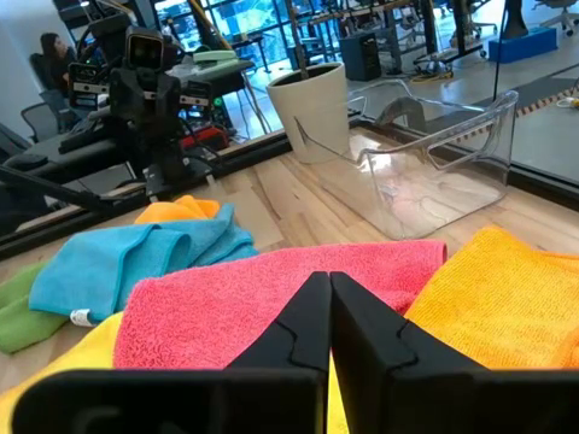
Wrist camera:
Operator: If the end effector should aim straight at the small white label seen at (77, 315), what in-plane move is needed? Answer in a sentence.
Robot: Move 237 millimetres left and 177 millimetres down.
Operator: the pink towel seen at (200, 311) less than 110 millimetres from the end effector fingertips
Robot: no
Operator: Tool tip moves 300 millimetres along its heading. Still short of the small white label seen at (77, 315) afterwards?
Robot: no
